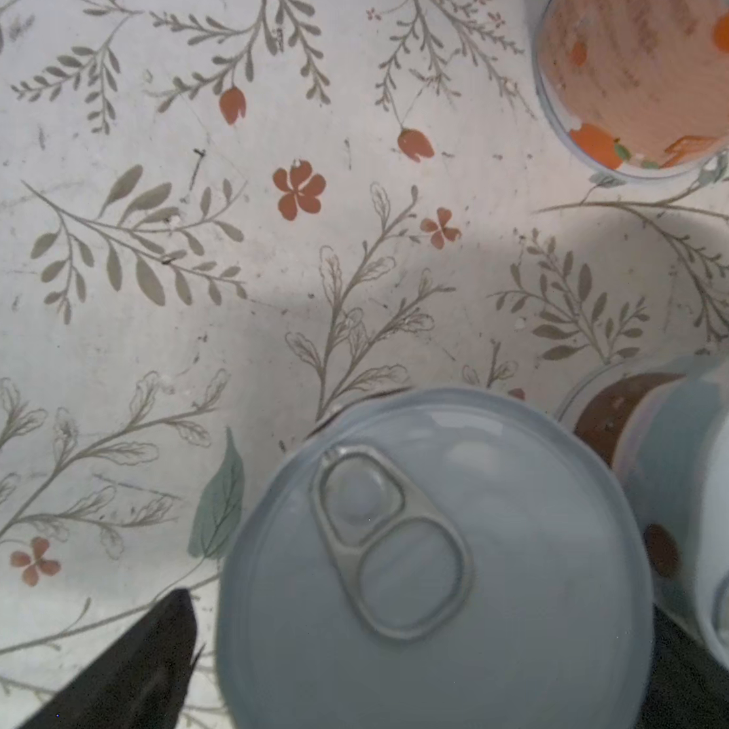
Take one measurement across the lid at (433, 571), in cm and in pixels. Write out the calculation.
Actual size ≈ 7.3 cm
Edge pixels: (224, 571), (646, 571)
Size in the image = 646 - 224 = 422 px
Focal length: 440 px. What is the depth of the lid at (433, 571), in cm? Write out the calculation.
Distance from the camera = focal length * actual size / size in the image = 440 * 7.3 / 422 = 7.6 cm
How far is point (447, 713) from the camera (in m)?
0.076
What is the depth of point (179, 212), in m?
0.132
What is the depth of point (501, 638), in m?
0.077
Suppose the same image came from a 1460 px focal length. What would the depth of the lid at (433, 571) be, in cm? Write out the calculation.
Distance from the camera = focal length * actual size / size in the image = 1460 * 7.3 / 422 = 25.3 cm
